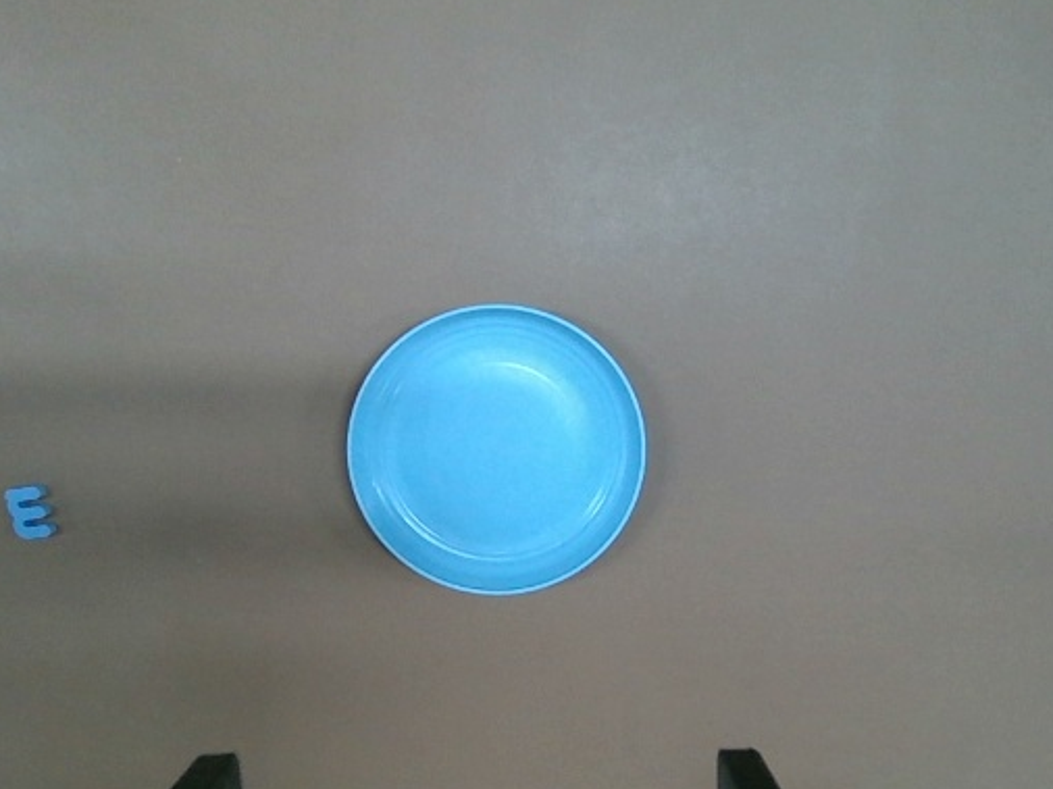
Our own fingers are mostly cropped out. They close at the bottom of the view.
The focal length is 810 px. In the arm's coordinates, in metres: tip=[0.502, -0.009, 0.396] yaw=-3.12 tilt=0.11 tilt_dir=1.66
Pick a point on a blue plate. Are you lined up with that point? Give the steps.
Blue plate: pixel (500, 448)
Where the gripper would land: (508, 426)
Offset right in the image ≈ -0.006 m
Offset up in the image ≈ -0.015 m
Image right, in the arm's axes = (cos(yaw), sin(yaw)) = (cos(-3.12), sin(-3.12)) = (-1.000, -0.022)
Image up, in the arm's axes = (-sin(yaw), cos(yaw)) = (0.022, -1.000)
Move = offset right × image right + offset up × image up = -0.006 × (-1.000, -0.022) + (-0.015) × (0.022, -1.000) = (0.006, 0.015) m
Goal = tip + move = (0.502, -0.009) + (0.006, 0.015) = (0.508, 0.006) m
Distance to move = √(0.006² + 0.015²) = 0.016 m
Lined up (within 0.02 m)? 0.016 < 0.02, so yes
